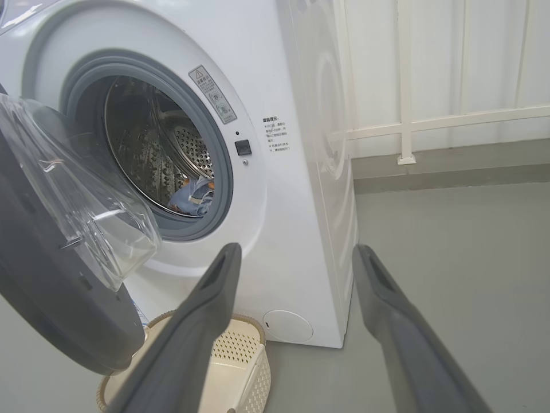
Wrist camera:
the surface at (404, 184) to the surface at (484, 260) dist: 508 mm
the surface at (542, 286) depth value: 605 mm
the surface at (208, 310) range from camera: 77 mm
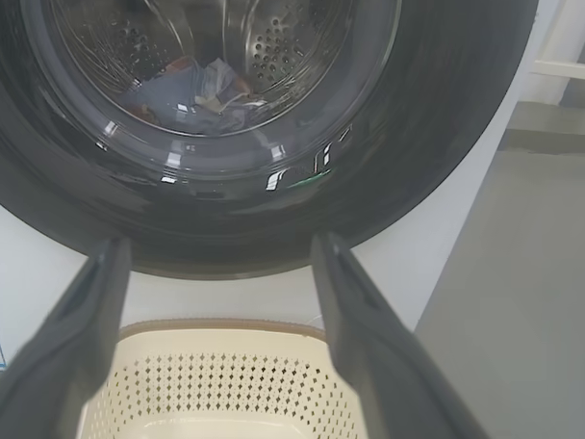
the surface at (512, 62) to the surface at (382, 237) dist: 227 mm
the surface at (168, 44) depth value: 390 mm
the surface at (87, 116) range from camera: 409 mm
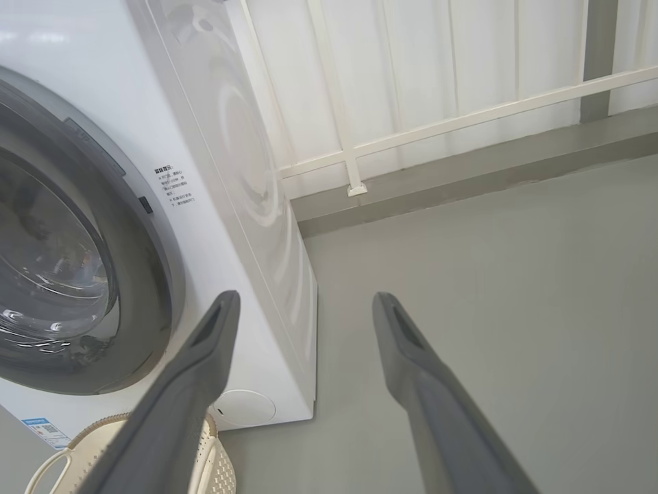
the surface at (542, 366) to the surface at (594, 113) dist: 1159 mm
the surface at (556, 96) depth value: 1258 mm
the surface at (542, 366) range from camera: 611 mm
